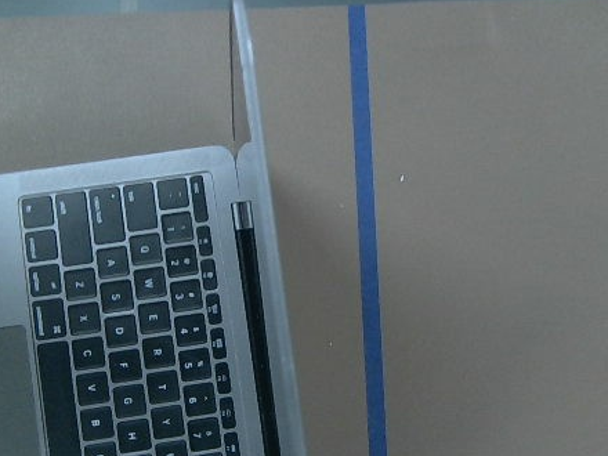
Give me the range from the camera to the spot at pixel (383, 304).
360 mm
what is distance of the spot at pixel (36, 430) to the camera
344 mm
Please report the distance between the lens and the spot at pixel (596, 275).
356 mm
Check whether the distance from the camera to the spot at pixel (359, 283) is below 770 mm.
yes
